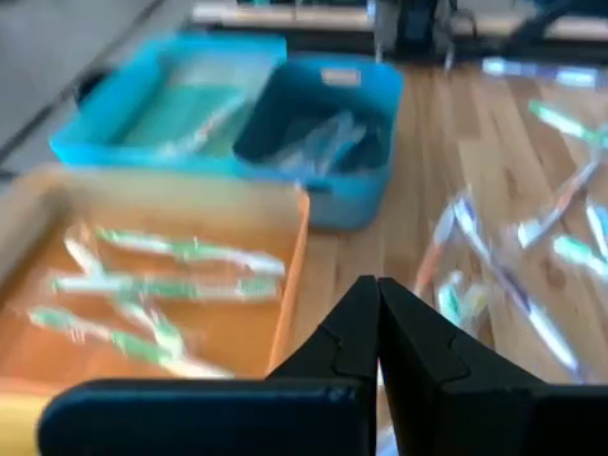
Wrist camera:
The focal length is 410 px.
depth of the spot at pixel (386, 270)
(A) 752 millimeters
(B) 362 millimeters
(B) 362 millimeters
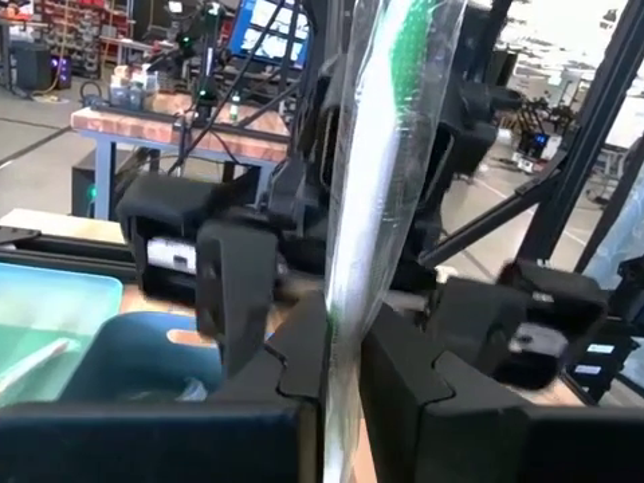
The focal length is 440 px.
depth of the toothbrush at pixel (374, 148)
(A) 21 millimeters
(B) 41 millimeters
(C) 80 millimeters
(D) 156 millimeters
(C) 80 millimeters
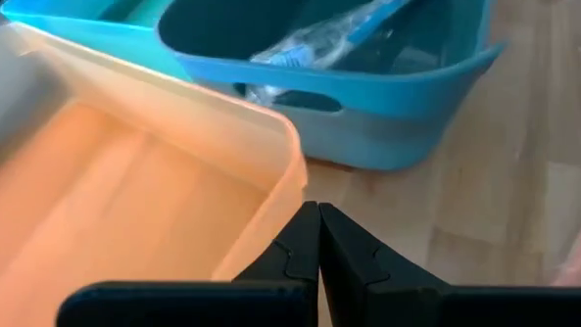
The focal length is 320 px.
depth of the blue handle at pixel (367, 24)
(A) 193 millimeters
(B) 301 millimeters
(A) 193 millimeters
